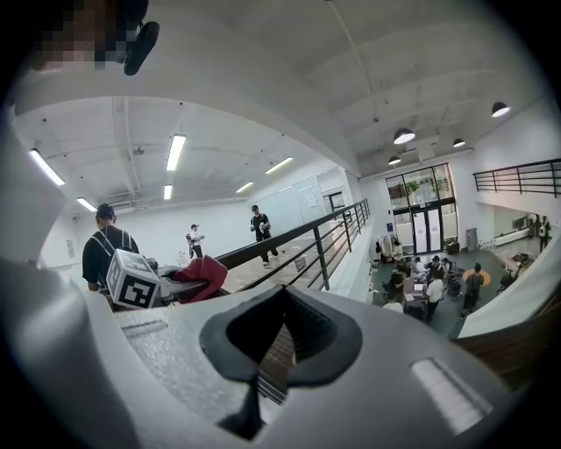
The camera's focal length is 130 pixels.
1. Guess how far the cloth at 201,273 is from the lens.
Roughly 26cm
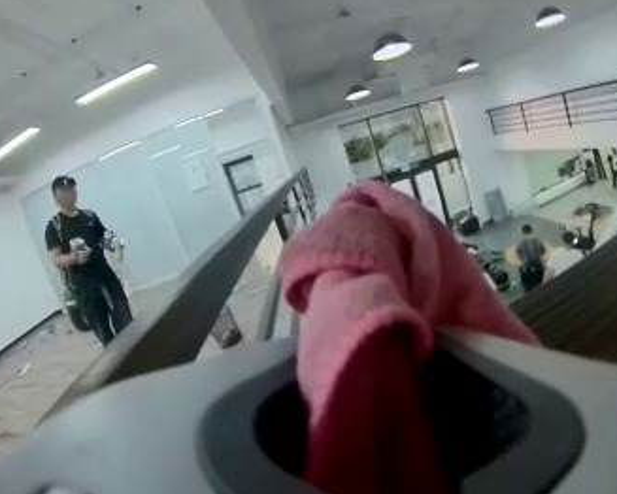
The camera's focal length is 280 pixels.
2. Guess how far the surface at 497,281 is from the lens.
Roughly 511cm
